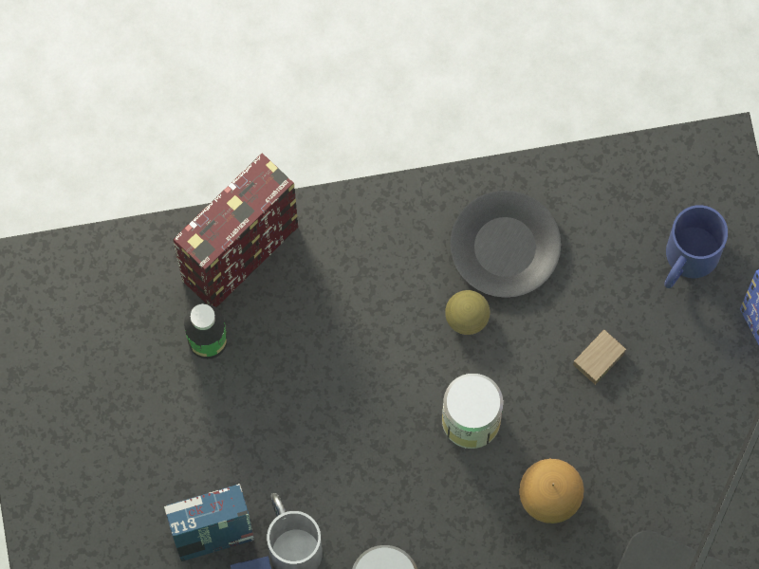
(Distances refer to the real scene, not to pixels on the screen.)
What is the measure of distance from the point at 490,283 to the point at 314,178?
2.795ft

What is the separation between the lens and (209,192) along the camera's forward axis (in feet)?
16.671

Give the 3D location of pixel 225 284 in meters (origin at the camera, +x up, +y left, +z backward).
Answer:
(-0.001, 0.194, -4.234)

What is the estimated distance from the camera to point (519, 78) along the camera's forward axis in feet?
16.819

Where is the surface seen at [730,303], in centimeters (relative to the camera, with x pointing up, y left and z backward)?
(-2.5, -44.8, -429.0)

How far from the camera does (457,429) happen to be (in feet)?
13.615

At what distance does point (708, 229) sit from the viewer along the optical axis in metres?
4.298

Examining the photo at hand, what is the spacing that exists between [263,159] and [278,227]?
13.1cm

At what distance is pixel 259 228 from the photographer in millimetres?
4151

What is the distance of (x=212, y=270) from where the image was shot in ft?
13.534

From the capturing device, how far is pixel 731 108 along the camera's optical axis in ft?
16.778

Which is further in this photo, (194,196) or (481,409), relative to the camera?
(194,196)

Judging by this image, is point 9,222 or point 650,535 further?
point 9,222

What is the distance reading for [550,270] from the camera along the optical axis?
168.56 inches

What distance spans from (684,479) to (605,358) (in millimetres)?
181

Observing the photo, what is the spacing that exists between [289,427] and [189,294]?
0.711 feet
